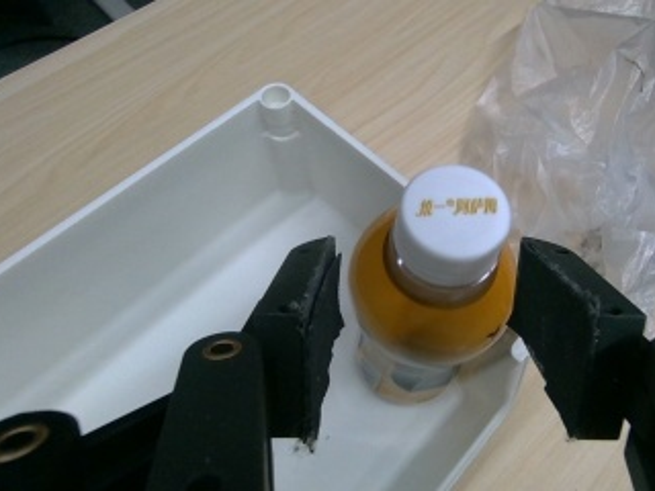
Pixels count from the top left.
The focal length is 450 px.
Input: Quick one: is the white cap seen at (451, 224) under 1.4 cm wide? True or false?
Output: False.
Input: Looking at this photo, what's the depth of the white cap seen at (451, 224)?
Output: 11.3 cm.
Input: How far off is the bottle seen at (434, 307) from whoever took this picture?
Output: 13.3 cm.
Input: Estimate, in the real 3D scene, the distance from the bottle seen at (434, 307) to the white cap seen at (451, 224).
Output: 3.1 cm.
